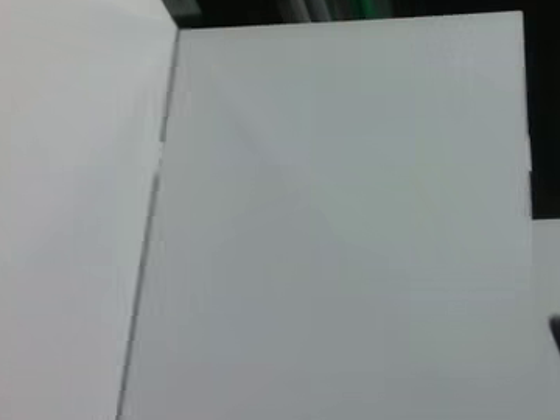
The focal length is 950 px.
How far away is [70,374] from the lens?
0.810 m

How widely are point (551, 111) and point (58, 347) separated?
10.769 ft

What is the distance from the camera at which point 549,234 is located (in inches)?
60.37

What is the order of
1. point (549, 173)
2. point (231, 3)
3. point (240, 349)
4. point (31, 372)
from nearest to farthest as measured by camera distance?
point (31, 372) → point (240, 349) → point (231, 3) → point (549, 173)

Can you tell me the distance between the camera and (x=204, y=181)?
3.258 feet

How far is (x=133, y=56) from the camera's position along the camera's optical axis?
3.150 ft

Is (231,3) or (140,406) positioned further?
(231,3)

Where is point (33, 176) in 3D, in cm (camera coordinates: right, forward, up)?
(-19.7, 76.7, 2.6)

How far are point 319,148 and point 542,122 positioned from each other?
3.035m

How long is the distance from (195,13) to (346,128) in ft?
6.895

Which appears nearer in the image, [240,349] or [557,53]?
[240,349]

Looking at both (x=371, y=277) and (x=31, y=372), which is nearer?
(x=31, y=372)

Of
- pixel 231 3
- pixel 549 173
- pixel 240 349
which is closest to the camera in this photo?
pixel 240 349

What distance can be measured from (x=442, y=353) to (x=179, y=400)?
0.836ft

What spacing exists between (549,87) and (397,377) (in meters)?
2.982

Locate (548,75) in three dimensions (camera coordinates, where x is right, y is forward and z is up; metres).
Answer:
(1.012, 3.586, 0.508)

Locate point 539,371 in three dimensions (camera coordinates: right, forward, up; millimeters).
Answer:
(241, 875, -150)

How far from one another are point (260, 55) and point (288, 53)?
0.101 feet

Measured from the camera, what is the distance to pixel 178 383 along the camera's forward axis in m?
0.910

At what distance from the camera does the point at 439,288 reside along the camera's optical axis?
0.917 m

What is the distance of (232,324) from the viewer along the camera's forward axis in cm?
92.9

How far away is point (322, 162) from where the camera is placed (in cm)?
98.7

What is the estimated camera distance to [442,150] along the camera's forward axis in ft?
3.194
